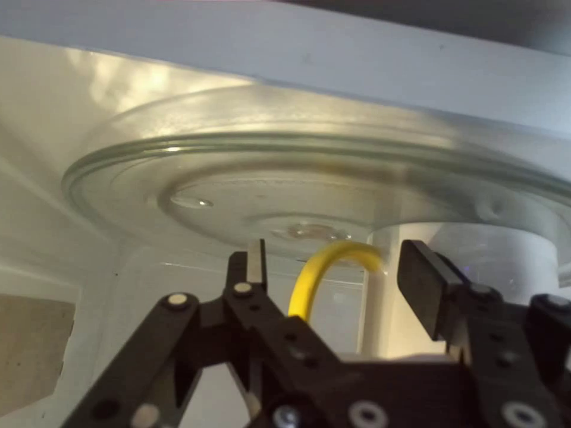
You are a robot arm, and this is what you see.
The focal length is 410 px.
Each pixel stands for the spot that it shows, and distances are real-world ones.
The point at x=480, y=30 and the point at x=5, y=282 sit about 21 centimeters from each other.
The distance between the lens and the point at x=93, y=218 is 23 centimeters.
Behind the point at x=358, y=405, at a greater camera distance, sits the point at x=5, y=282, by 9 centimeters.
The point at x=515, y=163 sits 12 centimeters from the camera.
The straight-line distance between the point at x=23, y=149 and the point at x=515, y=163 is 18 centimeters.
